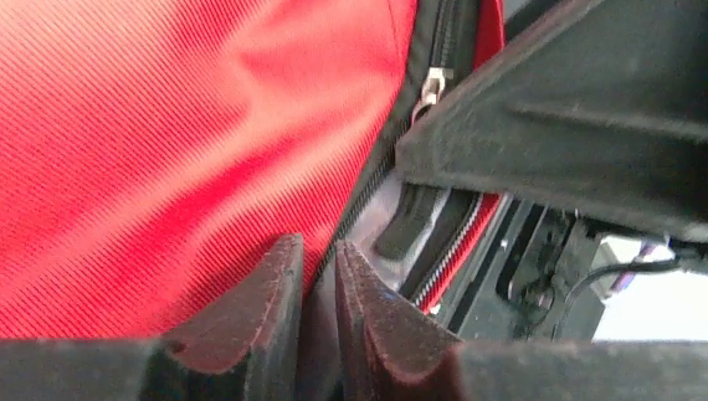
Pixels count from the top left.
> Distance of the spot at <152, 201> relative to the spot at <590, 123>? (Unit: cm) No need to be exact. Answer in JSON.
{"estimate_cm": 11}
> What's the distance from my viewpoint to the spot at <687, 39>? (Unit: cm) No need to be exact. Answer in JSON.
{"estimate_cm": 12}
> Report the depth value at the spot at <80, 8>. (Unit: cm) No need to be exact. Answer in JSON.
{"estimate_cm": 11}
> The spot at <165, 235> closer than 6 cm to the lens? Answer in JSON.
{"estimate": false}
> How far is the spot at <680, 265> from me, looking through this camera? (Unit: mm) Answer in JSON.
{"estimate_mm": 291}
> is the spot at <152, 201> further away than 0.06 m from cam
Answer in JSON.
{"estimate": true}
